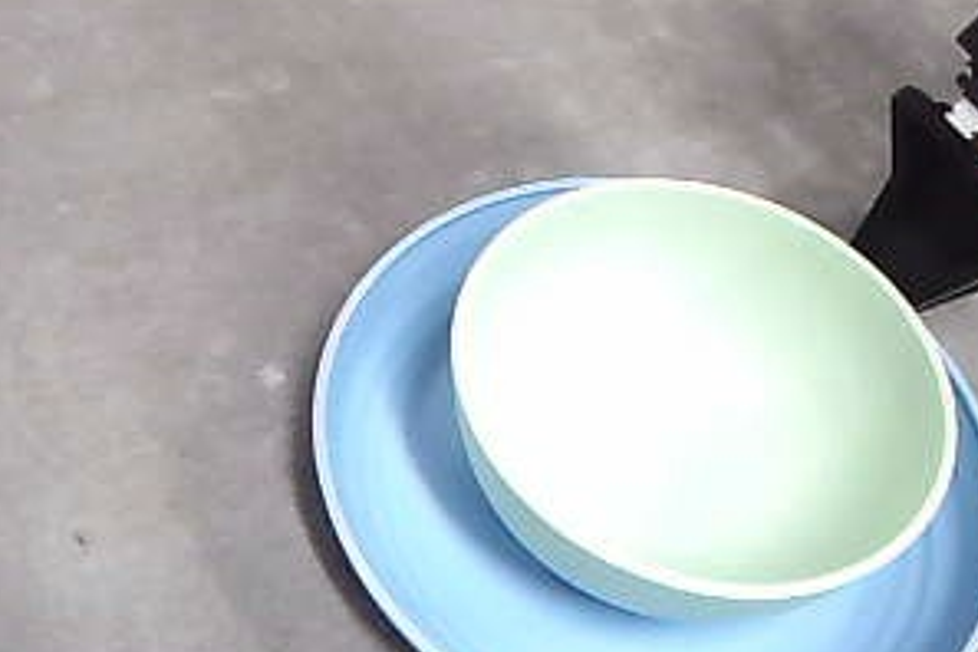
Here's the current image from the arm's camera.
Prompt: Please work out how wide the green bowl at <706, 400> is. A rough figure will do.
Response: 14 cm wide.

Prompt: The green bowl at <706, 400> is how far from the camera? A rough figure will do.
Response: Around 45 cm.

